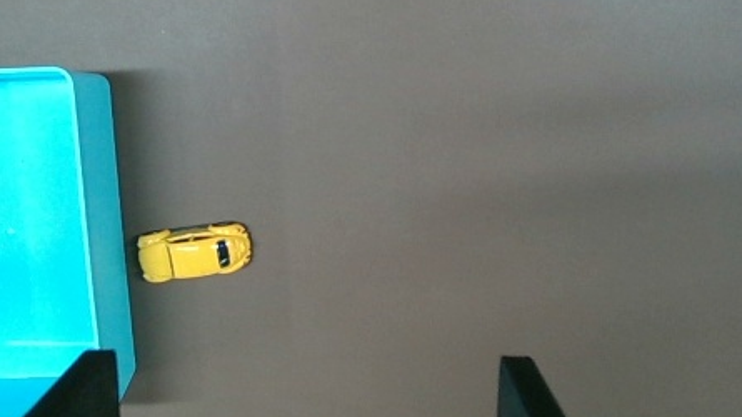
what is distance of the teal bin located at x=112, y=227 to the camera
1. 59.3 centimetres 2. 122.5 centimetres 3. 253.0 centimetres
1
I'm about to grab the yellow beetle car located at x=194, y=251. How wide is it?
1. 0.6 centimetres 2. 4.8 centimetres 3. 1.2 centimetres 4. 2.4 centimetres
2
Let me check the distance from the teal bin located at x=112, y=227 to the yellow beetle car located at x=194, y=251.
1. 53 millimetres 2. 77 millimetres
2
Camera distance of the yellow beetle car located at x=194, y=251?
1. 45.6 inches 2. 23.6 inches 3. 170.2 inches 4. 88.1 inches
2
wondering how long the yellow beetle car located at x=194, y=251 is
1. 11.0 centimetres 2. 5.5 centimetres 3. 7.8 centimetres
1
